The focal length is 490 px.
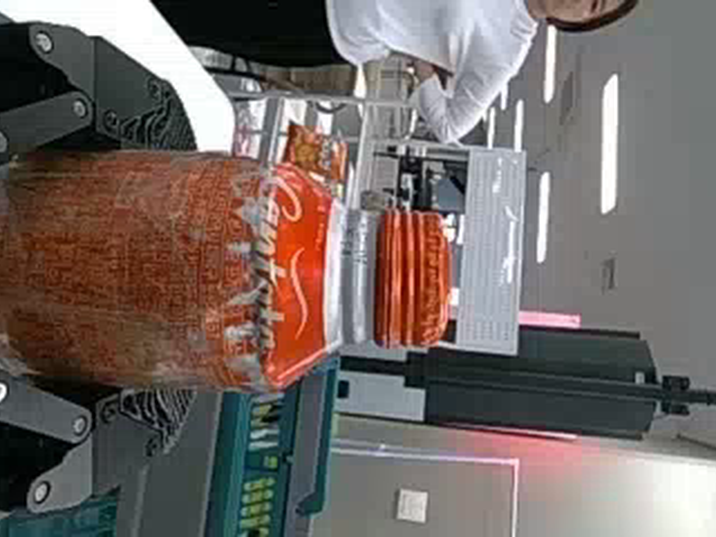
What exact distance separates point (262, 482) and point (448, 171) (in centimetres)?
857.9

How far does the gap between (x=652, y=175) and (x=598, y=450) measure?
2.286 m

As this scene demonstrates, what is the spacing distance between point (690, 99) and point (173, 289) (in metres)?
3.840

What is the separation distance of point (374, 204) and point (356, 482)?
1.357 metres

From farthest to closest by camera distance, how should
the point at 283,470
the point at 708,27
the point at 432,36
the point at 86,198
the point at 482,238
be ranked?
the point at 708,27, the point at 482,238, the point at 432,36, the point at 283,470, the point at 86,198

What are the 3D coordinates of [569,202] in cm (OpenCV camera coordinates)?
(235.4, -73.6, 529.4)

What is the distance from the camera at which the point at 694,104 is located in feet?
9.799

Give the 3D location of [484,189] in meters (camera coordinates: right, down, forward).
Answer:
(0.433, -0.272, 1.640)

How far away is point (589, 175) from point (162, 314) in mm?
5305

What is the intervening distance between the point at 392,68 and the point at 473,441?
6.993m

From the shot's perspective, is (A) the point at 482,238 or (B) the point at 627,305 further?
(B) the point at 627,305

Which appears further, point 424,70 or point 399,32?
point 424,70

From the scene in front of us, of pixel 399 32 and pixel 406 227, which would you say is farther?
pixel 399 32

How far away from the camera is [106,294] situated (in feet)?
0.403

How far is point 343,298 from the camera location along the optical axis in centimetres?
13.6

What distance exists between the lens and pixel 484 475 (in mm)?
2144

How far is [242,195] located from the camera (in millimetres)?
121

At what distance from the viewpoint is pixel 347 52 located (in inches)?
50.09

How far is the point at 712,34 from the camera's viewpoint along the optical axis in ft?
9.435

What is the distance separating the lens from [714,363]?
2495 mm

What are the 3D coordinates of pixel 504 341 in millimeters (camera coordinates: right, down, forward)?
(467, 231, 1527)

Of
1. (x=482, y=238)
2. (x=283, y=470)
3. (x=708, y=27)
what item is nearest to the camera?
(x=283, y=470)

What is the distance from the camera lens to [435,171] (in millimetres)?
8769
